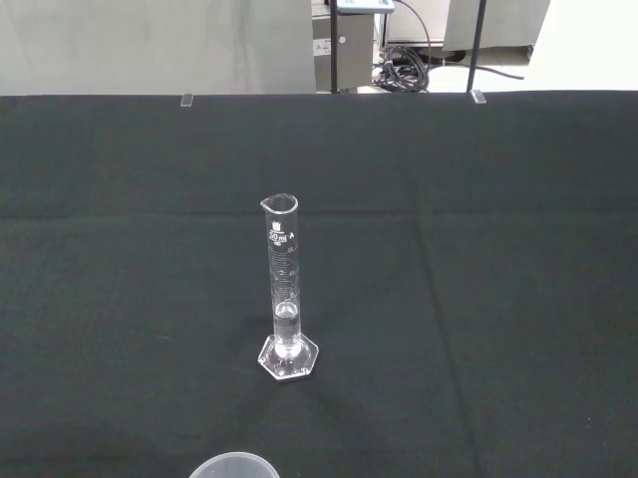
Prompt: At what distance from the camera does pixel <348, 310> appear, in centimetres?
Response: approximately 67.0 cm

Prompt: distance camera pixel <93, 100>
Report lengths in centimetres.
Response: approximately 103.0 cm

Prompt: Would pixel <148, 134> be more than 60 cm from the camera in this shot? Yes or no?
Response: yes

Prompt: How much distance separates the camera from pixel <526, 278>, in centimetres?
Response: approximately 71.3 cm

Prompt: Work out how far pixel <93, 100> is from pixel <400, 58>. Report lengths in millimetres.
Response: approximately 1940 mm

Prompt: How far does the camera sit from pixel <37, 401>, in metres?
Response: approximately 0.579 m

